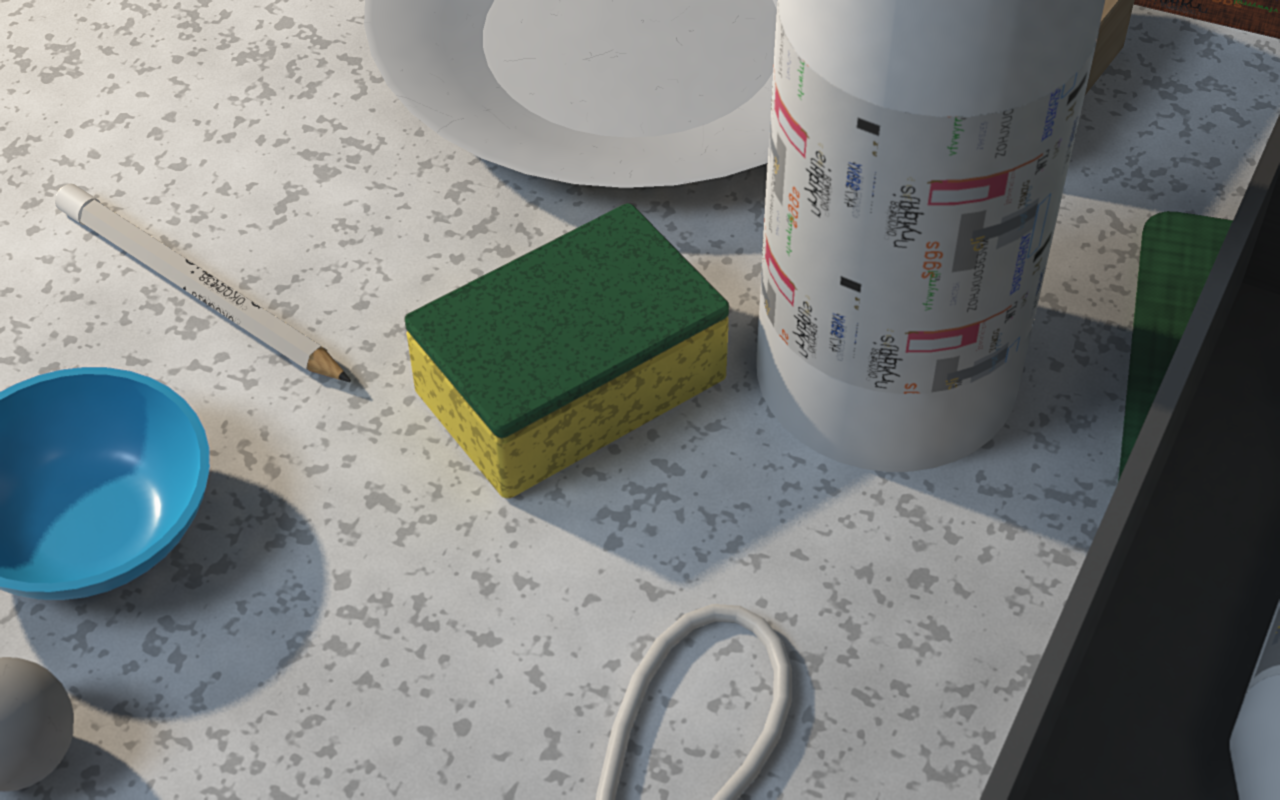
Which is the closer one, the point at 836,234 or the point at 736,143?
the point at 836,234

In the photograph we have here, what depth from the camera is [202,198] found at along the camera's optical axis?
0.724 m

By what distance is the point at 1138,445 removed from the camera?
55.4 centimetres

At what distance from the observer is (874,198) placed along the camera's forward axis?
0.552m

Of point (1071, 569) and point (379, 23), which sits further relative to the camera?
point (379, 23)

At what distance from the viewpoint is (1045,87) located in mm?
526

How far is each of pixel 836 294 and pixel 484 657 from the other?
151 mm

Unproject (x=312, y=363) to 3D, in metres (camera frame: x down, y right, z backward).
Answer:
(-0.012, -0.109, -0.665)

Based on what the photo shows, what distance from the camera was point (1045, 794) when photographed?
0.567 metres

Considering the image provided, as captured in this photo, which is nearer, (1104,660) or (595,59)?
(1104,660)

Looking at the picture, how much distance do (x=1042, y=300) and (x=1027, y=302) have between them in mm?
87

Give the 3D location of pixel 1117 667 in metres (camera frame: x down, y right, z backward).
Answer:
(0.079, 0.141, -0.593)

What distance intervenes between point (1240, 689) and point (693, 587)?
165mm

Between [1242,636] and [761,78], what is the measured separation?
28.3 cm

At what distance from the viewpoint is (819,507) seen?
63.6 cm

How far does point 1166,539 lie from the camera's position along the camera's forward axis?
2.039 ft

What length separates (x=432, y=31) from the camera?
763 millimetres
